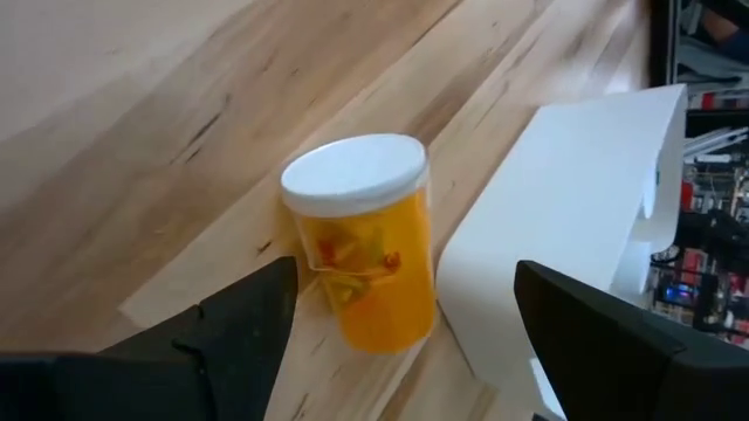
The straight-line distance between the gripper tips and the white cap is 3.4 centimeters.
